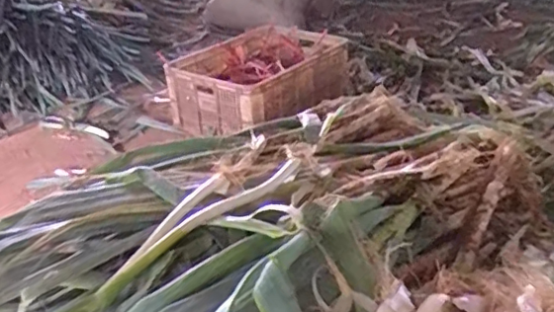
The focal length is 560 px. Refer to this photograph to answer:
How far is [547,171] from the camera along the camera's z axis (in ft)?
5.06

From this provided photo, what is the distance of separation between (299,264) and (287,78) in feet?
3.79

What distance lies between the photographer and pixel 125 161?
0.95m

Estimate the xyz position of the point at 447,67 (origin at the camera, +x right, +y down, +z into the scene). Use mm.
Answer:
(684, -355, 2258)

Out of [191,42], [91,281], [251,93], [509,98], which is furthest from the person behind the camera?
[191,42]

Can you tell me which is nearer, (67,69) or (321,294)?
(321,294)

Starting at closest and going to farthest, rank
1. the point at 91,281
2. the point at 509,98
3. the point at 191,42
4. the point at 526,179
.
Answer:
the point at 91,281, the point at 526,179, the point at 509,98, the point at 191,42

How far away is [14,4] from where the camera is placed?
1786 millimetres

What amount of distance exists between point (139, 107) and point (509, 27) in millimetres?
1739

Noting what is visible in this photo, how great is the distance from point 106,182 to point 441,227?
1.600 feet

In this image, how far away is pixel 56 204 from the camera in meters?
0.72

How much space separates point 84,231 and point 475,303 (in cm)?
48.1

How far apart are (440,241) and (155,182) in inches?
16.06

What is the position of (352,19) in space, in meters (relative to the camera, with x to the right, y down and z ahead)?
(0.380, -0.688, 2.832)

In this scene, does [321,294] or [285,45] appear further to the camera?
[285,45]

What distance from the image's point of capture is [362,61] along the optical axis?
2135 millimetres

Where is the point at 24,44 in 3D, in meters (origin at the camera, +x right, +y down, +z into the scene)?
(-0.851, -0.375, 1.898)

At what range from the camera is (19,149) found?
72.19 inches

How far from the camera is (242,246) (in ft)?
2.14

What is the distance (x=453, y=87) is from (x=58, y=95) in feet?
4.78

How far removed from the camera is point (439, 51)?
2.39 metres

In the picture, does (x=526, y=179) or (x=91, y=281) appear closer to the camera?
(x=91, y=281)

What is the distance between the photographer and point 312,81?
186.0 centimetres
